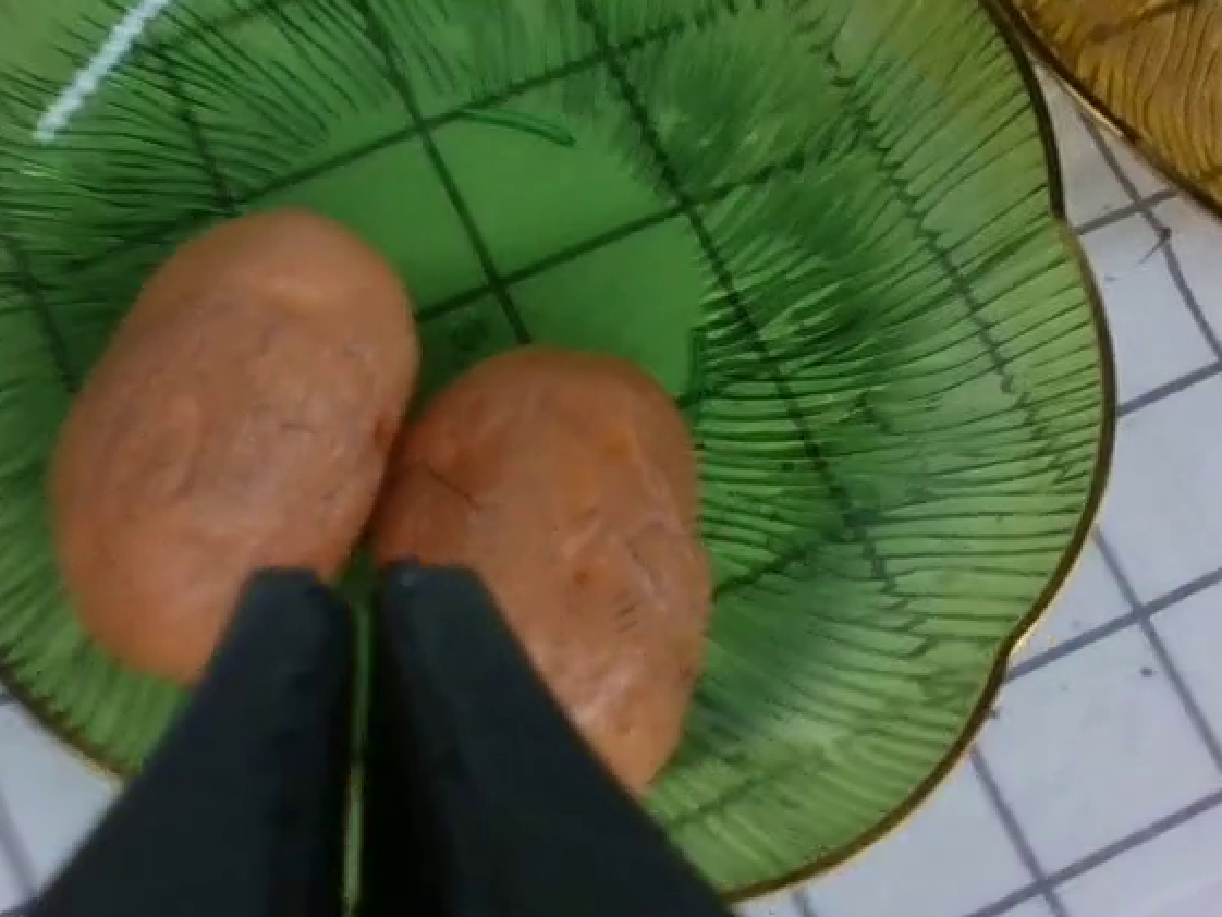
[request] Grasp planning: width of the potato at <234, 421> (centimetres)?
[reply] 5.9 centimetres
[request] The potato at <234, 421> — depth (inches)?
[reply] 14.0 inches
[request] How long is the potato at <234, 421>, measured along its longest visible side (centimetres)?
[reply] 9.0 centimetres
